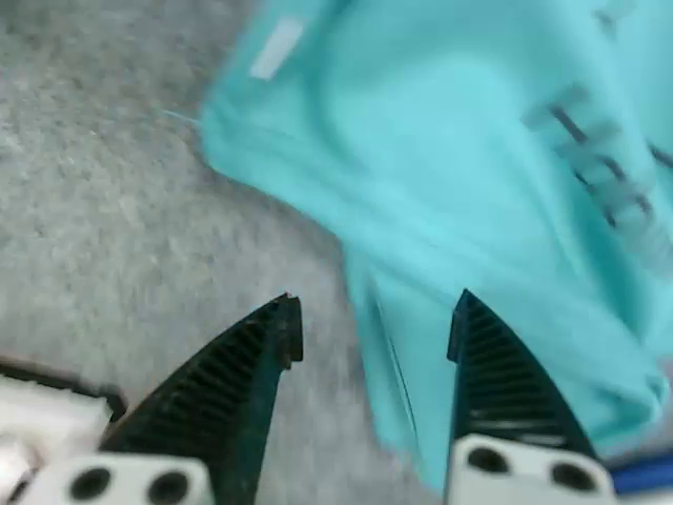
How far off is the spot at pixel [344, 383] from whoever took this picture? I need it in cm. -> roughly 21.0 cm
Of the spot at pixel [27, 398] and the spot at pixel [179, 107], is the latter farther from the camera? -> no
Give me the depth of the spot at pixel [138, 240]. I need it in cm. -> roughly 18.1 cm
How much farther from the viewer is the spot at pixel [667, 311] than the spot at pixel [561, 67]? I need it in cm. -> roughly 3.0 cm
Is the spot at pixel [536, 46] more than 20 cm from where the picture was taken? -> no
